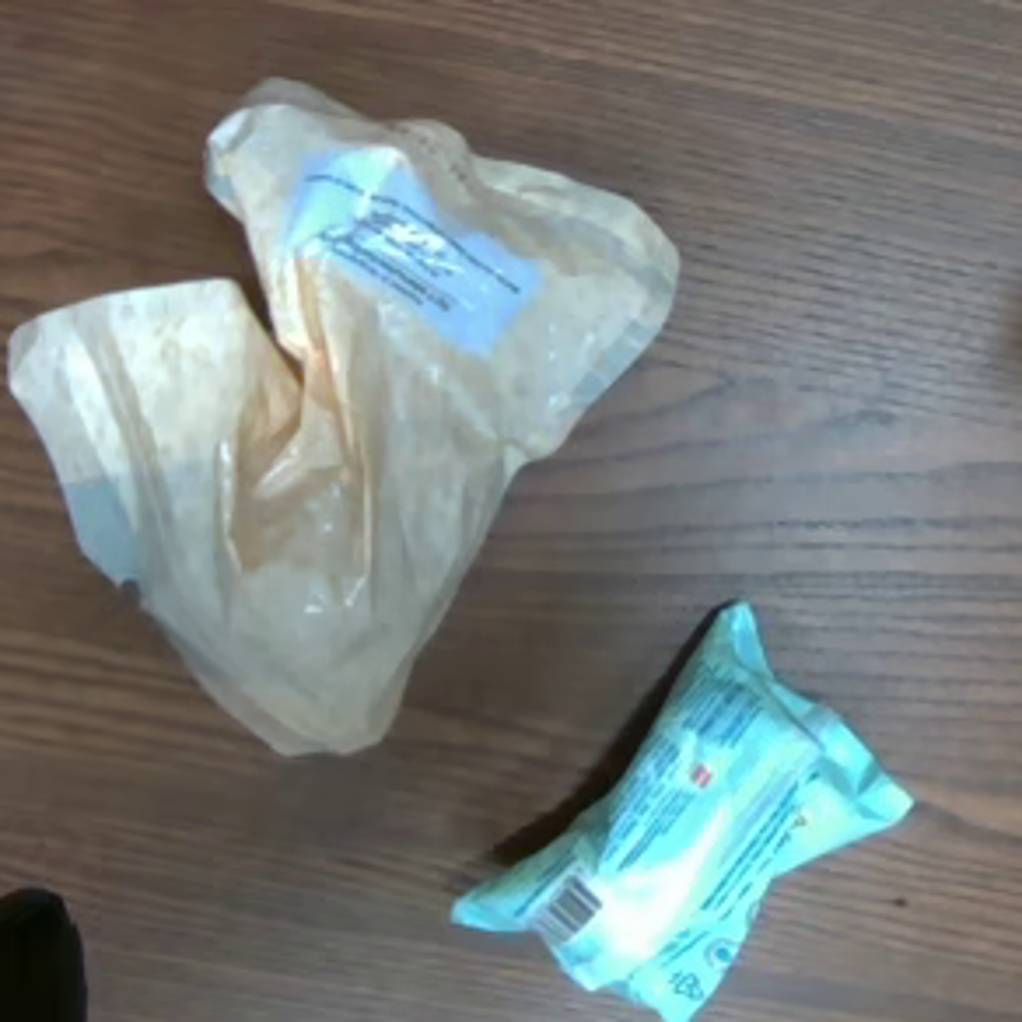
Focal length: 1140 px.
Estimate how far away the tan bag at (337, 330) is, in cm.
32.6
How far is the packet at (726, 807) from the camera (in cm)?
35.1
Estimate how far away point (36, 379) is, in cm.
30.3
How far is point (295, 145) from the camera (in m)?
0.305
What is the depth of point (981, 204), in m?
0.372
